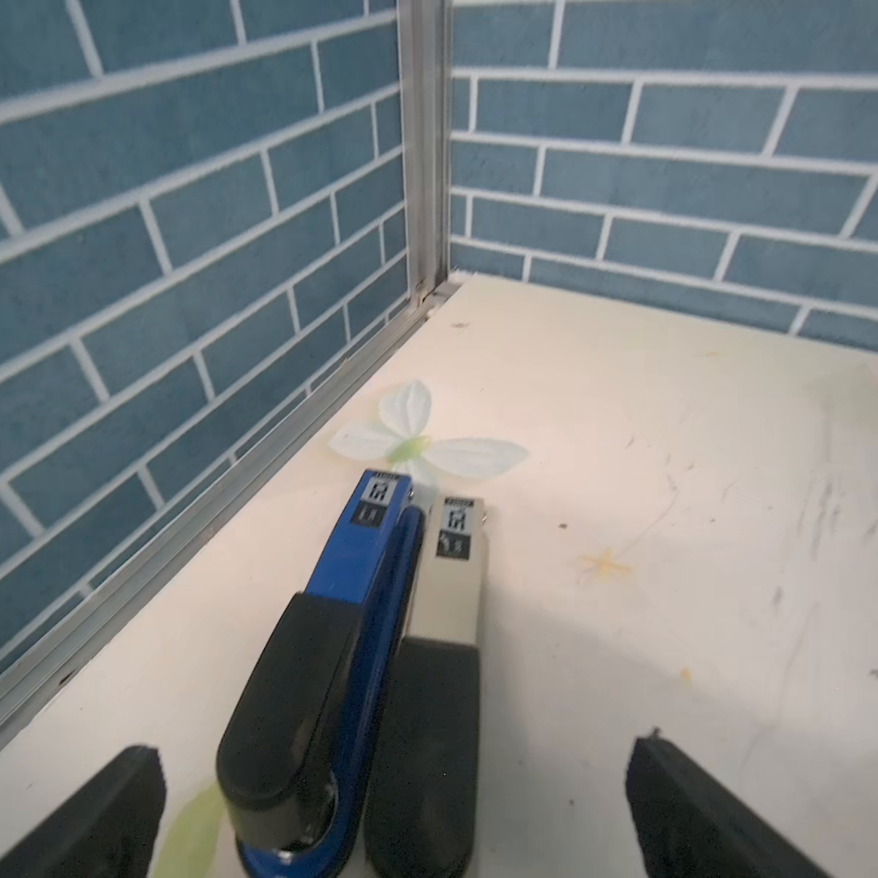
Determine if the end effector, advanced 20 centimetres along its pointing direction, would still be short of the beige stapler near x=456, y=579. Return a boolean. false
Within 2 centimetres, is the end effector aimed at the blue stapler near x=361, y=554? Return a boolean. false
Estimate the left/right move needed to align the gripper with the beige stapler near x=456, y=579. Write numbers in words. right two centimetres
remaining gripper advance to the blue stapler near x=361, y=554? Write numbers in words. ten centimetres
